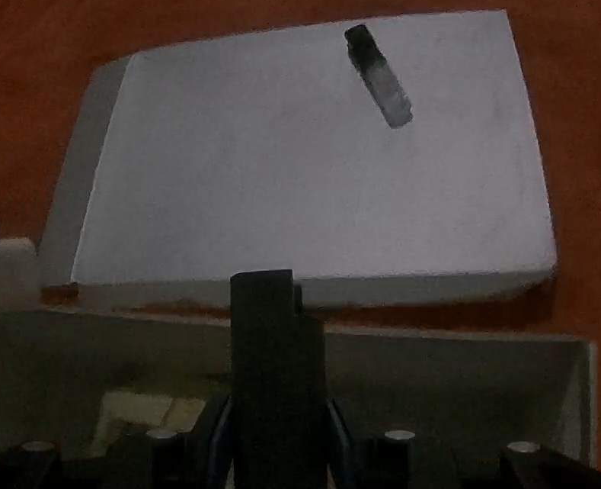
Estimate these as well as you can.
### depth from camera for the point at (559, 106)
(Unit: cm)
42 cm

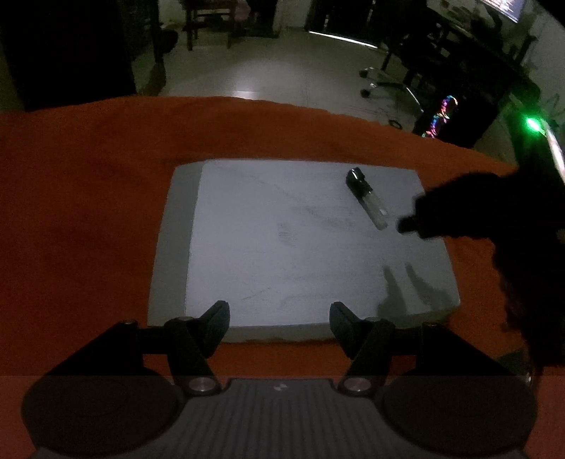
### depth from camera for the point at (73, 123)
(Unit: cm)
38 cm

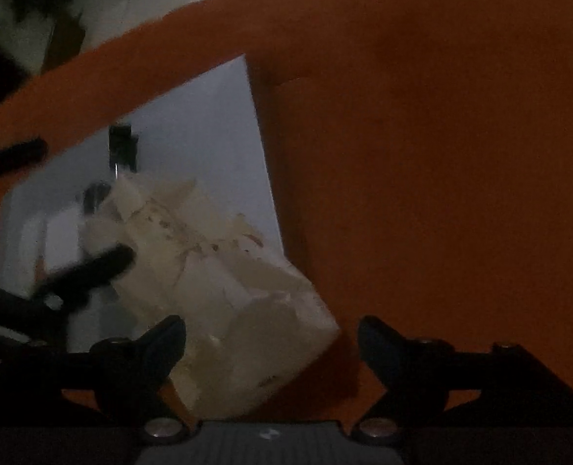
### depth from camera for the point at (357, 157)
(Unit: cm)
28 cm

